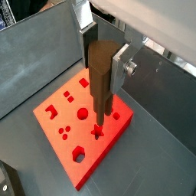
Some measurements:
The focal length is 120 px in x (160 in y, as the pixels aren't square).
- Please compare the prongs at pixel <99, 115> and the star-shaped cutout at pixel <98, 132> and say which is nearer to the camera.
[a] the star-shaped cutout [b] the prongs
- [b] the prongs
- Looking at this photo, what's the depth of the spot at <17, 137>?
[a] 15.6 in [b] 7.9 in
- [a] 15.6 in
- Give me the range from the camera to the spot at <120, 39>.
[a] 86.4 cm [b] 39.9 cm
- [b] 39.9 cm
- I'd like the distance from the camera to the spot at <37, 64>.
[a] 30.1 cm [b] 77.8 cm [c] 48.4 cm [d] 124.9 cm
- [c] 48.4 cm
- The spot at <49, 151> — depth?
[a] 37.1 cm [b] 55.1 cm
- [a] 37.1 cm
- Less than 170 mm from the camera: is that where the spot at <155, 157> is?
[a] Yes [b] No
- [b] No
